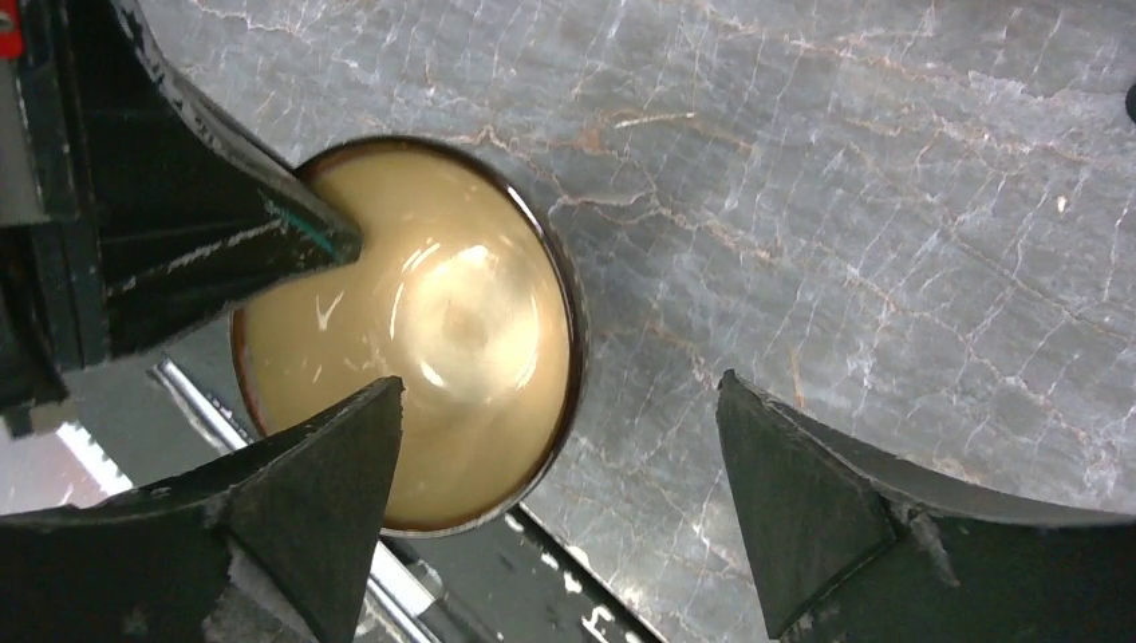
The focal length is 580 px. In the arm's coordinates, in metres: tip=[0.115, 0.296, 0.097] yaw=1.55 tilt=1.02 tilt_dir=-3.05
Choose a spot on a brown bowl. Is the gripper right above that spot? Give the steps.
Brown bowl: pixel (462, 166)
Spot straight below the gripper: (559, 388)
Gap right in the image ≈ -0.023 m
Gap up in the image ≈ 0.057 m
Image right, in the arm's axes = (cos(yaw), sin(yaw)) = (cos(1.55), sin(1.55)) = (0.021, 1.000)
Image up, in the arm's axes = (-sin(yaw), cos(yaw)) = (-1.000, 0.021)
Move = gap right * image right + gap up * image up = -0.023 * (0.021, 1.000) + 0.057 * (-1.000, 0.021) = (-0.057, -0.022) m
Goal = tip + move = (0.115, 0.296) + (-0.057, -0.022) = (0.058, 0.274) m
Distance to move = sqrt((-0.057)^2 + (-0.022)^2) = 0.061 m
Lined up (within 0.02 m)? 0.061 >= 0.02, so no
